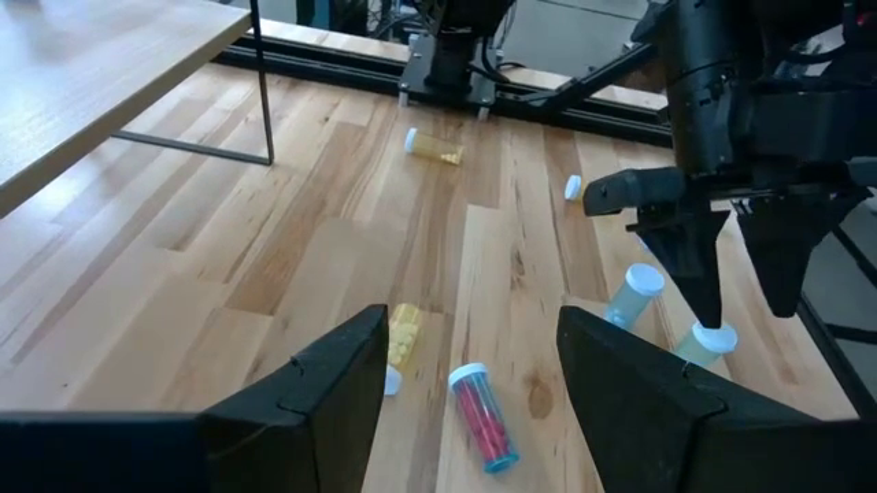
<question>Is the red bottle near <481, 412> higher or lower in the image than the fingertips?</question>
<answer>Lower.</answer>
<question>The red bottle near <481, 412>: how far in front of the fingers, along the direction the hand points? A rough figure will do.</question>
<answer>About 13 centimeters.</answer>
